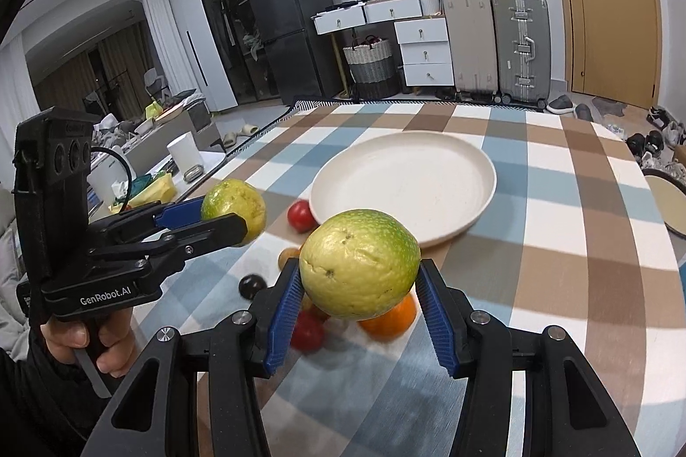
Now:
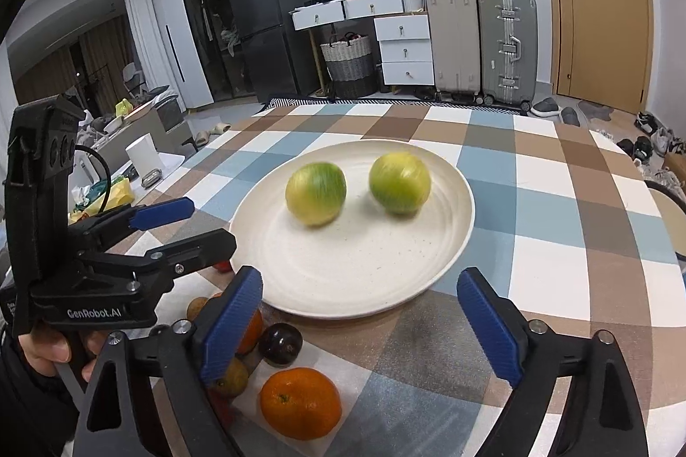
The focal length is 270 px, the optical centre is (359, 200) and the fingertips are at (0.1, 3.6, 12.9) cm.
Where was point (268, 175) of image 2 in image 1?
[329, 161]
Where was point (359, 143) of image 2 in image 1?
[401, 135]
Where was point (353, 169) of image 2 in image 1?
[399, 155]
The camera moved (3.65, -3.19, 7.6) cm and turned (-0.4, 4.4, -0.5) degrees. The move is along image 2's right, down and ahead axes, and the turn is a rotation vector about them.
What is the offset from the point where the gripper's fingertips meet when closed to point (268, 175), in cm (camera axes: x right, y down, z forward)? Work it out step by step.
Match in image 1: (329, 161)
Lens distortion: too large to triangulate
Depth by eye ≈ 28.0 cm
Right of the camera ≈ -10.0 cm
Down from the camera ≈ -2.7 cm
Offset = (right, down, depth) - fingertips = (-10.0, -2.7, 28.0) - (0.1, 3.6, 12.9) = (-10.1, -6.3, 15.1) cm
Between the fingers? no
